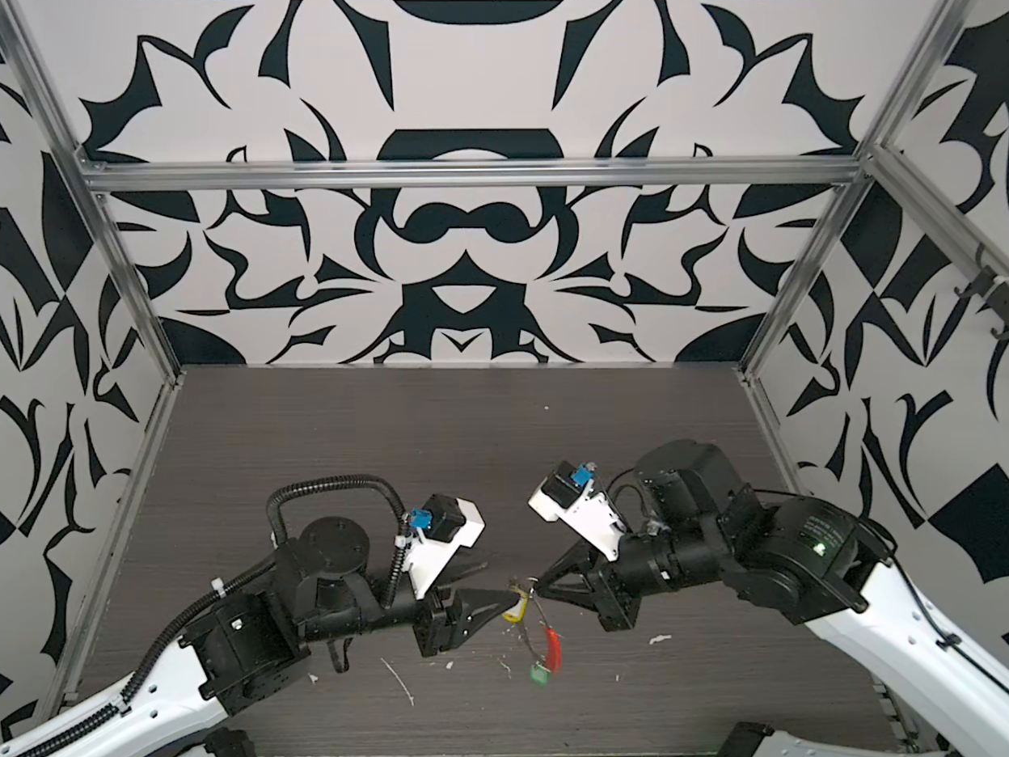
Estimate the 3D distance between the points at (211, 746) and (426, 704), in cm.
28.8
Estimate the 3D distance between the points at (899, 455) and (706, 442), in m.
0.612
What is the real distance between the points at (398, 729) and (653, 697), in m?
0.348
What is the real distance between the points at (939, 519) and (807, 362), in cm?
36.8
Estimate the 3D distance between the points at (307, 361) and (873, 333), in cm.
98.8
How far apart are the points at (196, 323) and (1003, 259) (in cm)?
124.2
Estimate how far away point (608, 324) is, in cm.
120.9
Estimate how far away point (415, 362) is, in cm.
127.1
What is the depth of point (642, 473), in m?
0.494
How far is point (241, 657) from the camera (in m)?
0.483
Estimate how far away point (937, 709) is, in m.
0.416
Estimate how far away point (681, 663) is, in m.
0.870
